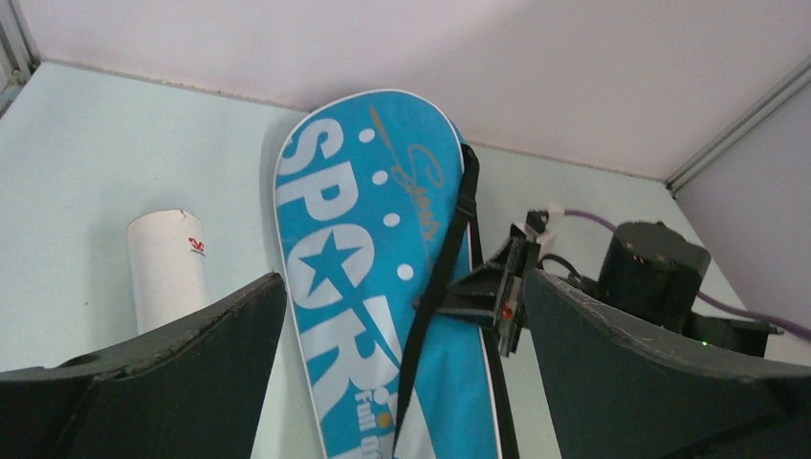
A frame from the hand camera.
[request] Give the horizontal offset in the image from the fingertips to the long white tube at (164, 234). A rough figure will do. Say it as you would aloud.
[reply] Left by twenty-two centimetres.
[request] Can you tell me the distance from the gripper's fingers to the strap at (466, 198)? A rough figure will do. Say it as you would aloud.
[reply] Thirty centimetres.
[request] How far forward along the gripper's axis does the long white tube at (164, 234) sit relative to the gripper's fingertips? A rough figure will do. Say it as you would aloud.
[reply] Fifteen centimetres.
